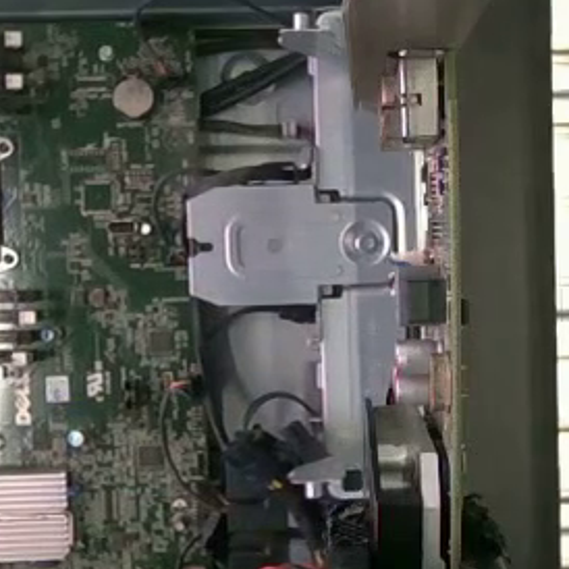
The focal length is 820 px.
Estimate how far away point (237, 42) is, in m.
0.42
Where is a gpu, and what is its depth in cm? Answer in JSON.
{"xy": [405, 507], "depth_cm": 13.3}
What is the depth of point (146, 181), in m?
0.41
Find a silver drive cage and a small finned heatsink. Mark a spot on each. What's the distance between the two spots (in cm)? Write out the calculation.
Silver drive cage: at (316, 237), depth ≈ 33.6 cm
Small finned heatsink: at (25, 520), depth ≈ 41.1 cm
Gap in the image plane ≈ 20.5 cm
Depth gap = 41.1 − 33.6 = 7.5 cm
Distance = √(gap in the image plane² + depth gap²) = √(20.5² + 7.5²) = 21.8 cm
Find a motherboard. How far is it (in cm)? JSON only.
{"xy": [111, 167], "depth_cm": 41.3}
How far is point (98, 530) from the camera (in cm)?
41.8
